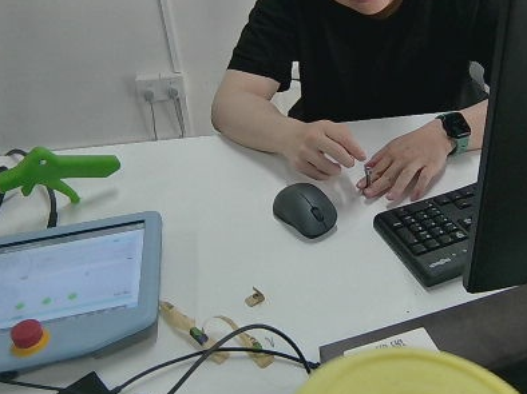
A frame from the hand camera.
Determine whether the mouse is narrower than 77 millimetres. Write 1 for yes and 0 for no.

1

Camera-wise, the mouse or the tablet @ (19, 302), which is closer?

Of the mouse and the tablet @ (19, 302), the one in front from the camera's view is the tablet.

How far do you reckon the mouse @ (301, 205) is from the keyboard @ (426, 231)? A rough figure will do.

The mouse @ (301, 205) and the keyboard @ (426, 231) are 167 millimetres apart.

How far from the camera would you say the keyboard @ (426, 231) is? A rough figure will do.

From the viewpoint of this photo, the keyboard @ (426, 231) is 778 millimetres away.

